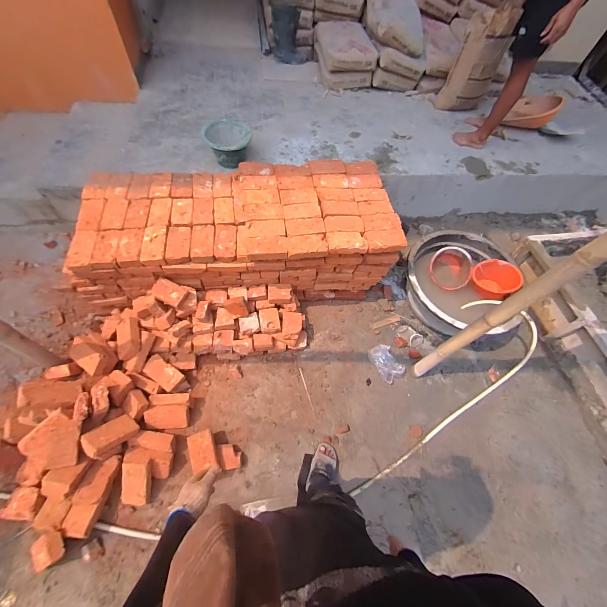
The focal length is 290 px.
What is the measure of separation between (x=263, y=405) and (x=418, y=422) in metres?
0.87

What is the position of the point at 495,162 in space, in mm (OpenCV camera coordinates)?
(1321, -970, 2003)

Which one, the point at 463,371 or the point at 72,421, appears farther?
the point at 463,371

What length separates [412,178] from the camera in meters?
2.01

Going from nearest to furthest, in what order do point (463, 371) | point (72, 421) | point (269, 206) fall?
point (72, 421)
point (269, 206)
point (463, 371)

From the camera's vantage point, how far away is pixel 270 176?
163.7 cm

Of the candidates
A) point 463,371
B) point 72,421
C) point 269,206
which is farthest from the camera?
point 463,371

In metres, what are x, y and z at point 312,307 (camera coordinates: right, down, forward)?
(0.060, 0.026, 1.892)

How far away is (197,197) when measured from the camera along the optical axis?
1629 mm

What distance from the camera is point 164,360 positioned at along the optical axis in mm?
1530

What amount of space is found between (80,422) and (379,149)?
226.6 cm

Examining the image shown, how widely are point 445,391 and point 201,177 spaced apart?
1.92 meters

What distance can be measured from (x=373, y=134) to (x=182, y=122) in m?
1.34

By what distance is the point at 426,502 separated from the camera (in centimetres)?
144.4

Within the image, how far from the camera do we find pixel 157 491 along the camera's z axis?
1.32 metres

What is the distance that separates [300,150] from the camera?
1.96 meters

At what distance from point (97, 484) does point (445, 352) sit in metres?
1.69

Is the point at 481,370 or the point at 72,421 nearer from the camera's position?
the point at 72,421

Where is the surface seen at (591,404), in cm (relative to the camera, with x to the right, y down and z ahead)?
(165.7, 58.2, 166.4)

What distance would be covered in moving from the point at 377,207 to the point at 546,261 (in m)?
1.15

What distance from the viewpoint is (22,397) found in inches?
46.14

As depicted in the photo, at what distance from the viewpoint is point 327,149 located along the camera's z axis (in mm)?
1982

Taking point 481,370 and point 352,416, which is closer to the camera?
point 352,416
